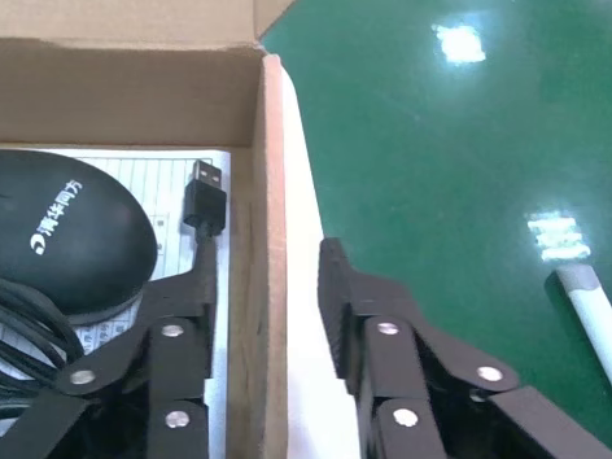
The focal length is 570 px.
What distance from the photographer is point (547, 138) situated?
1.073 metres

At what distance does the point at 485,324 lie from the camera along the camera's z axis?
0.879 metres

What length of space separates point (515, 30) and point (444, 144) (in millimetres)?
350

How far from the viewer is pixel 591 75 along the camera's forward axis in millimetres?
1167

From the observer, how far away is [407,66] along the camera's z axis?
1111 mm

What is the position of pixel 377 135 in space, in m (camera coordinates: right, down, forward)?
(0.122, -0.164, 1.020)

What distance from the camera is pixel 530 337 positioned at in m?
0.880

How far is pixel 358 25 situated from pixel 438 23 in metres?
0.165

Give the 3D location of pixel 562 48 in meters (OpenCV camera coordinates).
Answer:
(0.501, -0.357, 1.194)

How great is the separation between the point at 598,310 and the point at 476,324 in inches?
7.26

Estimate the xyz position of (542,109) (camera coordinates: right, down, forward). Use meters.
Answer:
(0.432, -0.220, 1.107)

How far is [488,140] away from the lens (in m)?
1.051

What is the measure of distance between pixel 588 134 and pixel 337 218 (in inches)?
20.06

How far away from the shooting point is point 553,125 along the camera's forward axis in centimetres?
109.1

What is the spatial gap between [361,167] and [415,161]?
9.8 centimetres

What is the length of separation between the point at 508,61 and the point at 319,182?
0.485m

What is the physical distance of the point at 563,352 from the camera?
0.877 meters

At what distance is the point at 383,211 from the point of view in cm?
94.7
